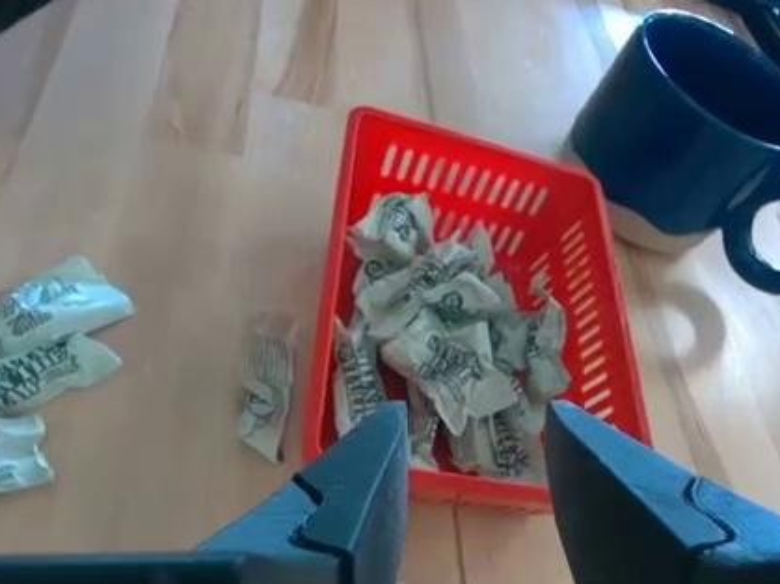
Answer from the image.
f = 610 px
Please find the distance between the basket at (481, 354) and the gripper's fingertips.
A: 120 mm B: 261 mm C: 55 mm
Answer:
A
